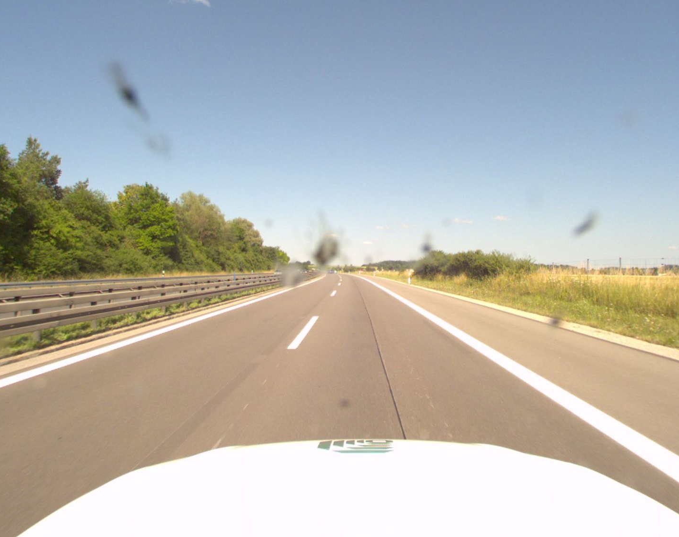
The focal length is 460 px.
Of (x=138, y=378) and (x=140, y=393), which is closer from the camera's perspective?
(x=140, y=393)

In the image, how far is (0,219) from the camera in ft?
103

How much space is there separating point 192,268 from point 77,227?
27.6 m

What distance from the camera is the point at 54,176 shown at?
45012 millimetres

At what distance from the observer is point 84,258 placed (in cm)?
4208

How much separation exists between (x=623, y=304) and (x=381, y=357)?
10.6 m

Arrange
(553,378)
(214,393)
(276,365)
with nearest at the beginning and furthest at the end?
1. (214,393)
2. (553,378)
3. (276,365)

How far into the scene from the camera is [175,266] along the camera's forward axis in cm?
6420

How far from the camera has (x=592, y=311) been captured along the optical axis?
14.2m

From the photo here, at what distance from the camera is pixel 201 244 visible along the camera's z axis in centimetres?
8010

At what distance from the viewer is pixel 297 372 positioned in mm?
6856

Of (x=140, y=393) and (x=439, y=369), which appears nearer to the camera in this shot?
(x=140, y=393)

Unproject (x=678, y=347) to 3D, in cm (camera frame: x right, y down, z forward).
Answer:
(678, 154, 908)

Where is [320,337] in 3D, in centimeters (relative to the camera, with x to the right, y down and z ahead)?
(-42, 151, 1038)

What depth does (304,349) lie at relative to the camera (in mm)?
8643

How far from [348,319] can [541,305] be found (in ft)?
31.4

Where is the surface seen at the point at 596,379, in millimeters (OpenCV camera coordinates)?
(3437, 1466, 6111)

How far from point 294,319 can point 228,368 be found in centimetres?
688

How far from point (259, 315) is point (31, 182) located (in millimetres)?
30165

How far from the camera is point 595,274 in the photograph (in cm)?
1859

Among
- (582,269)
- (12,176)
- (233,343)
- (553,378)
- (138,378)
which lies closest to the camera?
(553,378)

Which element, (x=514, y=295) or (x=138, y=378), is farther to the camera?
(x=514, y=295)

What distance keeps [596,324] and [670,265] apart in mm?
5039
